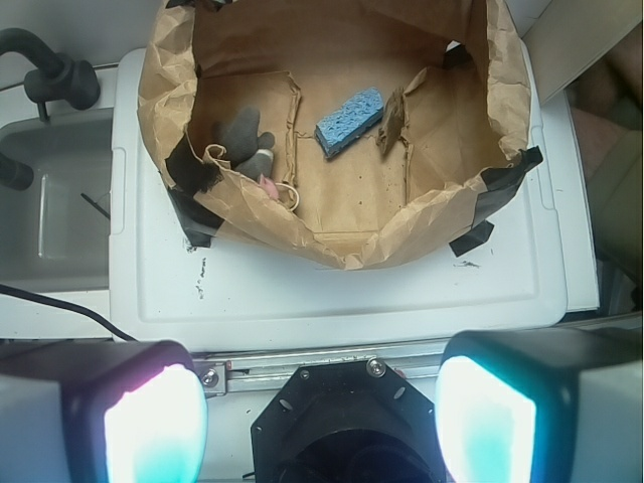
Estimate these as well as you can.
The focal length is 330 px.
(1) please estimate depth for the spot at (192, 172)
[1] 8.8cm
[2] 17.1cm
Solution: [2]
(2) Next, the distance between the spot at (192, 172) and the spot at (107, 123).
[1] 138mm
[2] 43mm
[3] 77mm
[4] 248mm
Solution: [4]
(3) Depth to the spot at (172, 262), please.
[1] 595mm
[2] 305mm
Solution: [2]
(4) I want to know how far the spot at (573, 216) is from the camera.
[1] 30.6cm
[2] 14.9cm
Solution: [1]
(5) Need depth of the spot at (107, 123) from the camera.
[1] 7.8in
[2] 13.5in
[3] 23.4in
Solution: [2]
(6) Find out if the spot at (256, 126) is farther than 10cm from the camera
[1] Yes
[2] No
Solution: [1]
